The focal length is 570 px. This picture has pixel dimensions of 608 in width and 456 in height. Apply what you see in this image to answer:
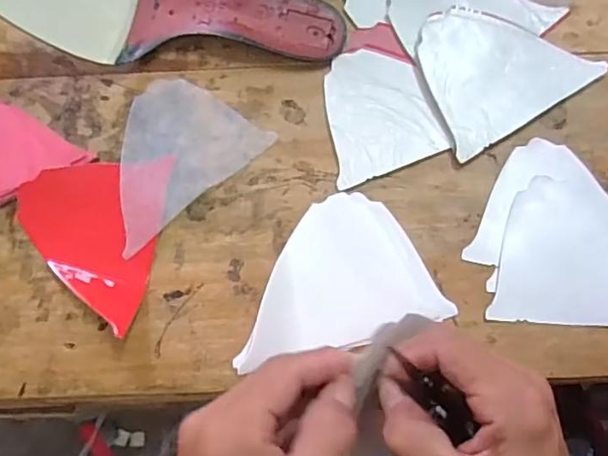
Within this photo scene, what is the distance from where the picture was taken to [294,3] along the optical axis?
0.45m

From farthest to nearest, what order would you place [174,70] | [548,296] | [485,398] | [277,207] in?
[174,70] → [277,207] → [548,296] → [485,398]

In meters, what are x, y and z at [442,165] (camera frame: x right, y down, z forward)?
(0.100, -0.045, 0.408)

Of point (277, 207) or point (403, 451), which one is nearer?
point (403, 451)

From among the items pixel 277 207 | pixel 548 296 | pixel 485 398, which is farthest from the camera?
pixel 277 207

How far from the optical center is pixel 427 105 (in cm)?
41.7

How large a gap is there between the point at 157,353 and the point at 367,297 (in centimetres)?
14.2

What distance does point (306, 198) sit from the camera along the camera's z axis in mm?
410

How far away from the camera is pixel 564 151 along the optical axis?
404 millimetres

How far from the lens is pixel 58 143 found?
43.3 cm

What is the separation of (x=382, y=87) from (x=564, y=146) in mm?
140

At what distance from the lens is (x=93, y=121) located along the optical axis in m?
0.44

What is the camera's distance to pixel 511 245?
383 millimetres

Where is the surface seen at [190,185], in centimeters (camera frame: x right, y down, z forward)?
(-8.0, -3.0, 41.4)

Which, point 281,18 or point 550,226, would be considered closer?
point 550,226

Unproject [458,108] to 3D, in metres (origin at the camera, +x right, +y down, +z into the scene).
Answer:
(0.113, -0.087, 0.411)

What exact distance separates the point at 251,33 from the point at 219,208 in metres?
0.14

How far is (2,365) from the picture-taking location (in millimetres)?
388

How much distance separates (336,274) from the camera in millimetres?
382

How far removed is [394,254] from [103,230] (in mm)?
203

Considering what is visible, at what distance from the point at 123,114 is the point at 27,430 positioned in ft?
2.62

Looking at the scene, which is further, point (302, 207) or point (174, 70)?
point (174, 70)

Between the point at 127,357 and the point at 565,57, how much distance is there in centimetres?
38.0
